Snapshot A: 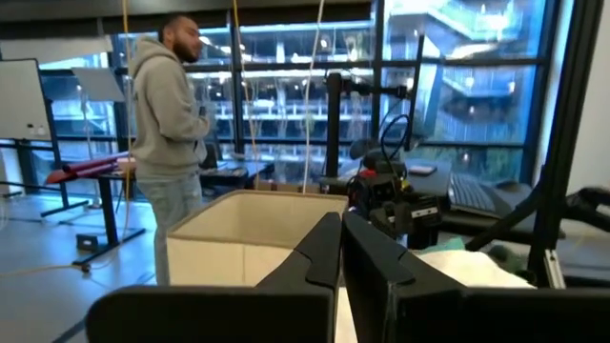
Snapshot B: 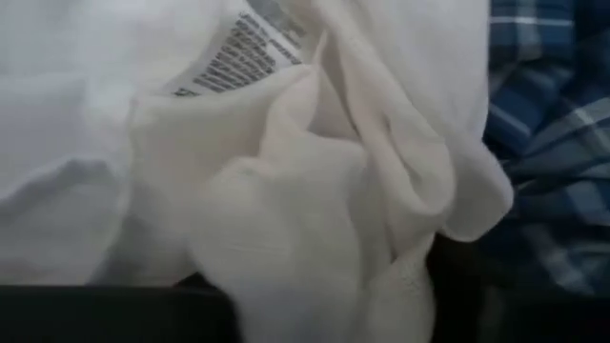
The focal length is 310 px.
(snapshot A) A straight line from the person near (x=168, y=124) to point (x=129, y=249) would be seven feet long.
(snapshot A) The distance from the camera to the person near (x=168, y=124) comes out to five feet.
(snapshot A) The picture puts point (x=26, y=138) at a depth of eleven feet.
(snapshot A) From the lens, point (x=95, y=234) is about ten feet away.
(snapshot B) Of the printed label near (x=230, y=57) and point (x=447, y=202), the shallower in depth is point (x=447, y=202).
